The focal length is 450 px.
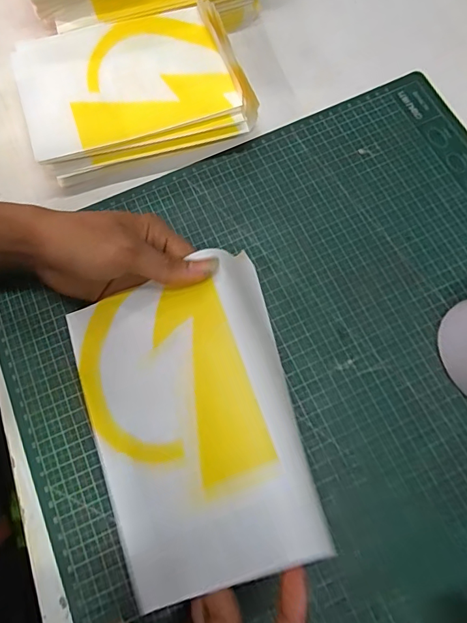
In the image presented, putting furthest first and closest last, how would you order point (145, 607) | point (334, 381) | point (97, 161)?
point (334, 381) → point (97, 161) → point (145, 607)

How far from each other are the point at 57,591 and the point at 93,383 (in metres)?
0.142

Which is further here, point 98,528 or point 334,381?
point 334,381

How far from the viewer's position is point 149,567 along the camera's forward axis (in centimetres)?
28.9

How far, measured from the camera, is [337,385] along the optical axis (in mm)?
389

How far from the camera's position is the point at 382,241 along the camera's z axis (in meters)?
0.410

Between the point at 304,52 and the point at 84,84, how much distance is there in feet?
0.758

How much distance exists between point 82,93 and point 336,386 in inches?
12.06

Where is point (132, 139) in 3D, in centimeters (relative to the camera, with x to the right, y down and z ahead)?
(-8.1, -14.0, 33.8)

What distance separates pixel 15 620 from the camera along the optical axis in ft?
1.568

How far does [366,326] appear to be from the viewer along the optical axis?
399 mm

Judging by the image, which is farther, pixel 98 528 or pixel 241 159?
pixel 241 159

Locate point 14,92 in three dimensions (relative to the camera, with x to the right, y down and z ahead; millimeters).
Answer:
(-210, -210, 373)

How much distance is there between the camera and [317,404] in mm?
386

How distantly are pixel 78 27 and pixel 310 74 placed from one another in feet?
0.756

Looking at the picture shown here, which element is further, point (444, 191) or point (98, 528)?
point (444, 191)

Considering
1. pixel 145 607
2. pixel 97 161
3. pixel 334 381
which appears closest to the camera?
pixel 145 607

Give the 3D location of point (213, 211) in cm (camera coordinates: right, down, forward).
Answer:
(-1.8, -9.0, 39.1)

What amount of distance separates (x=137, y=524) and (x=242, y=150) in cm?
29.3

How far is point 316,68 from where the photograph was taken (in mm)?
431

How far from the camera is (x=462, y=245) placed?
0.420 meters

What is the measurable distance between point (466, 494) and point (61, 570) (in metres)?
0.282

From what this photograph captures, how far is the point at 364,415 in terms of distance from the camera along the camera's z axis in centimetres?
39.0
